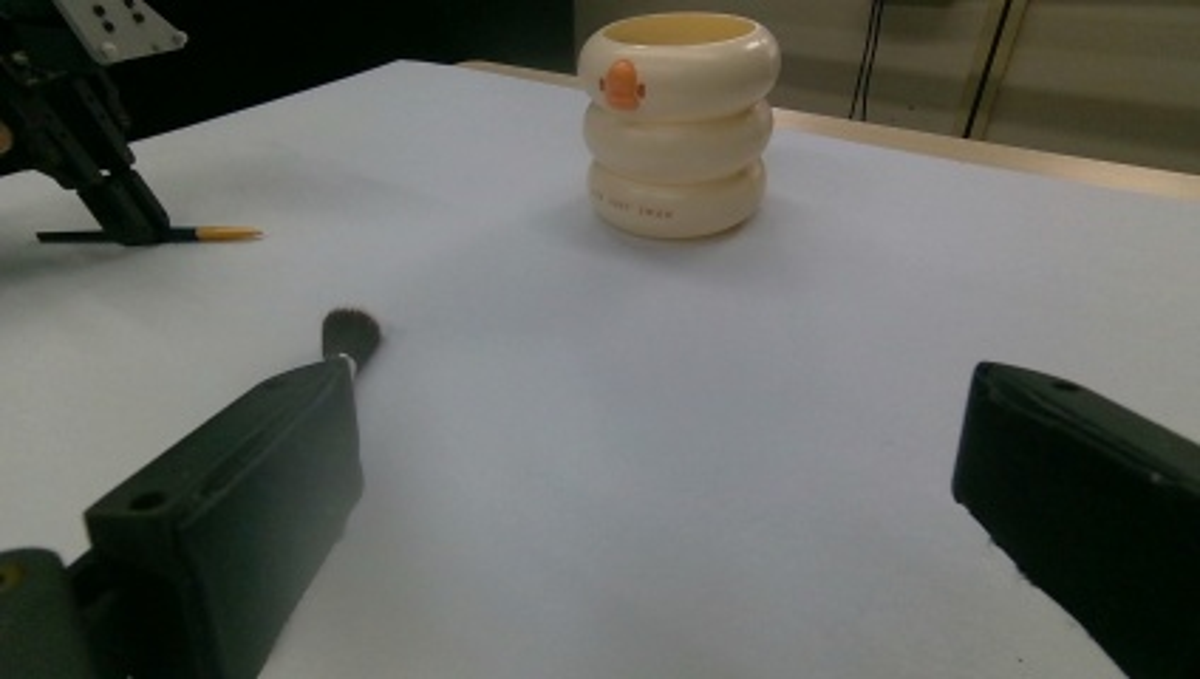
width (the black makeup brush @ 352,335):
2.3 centimeters
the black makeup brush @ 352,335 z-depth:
26.3 centimeters
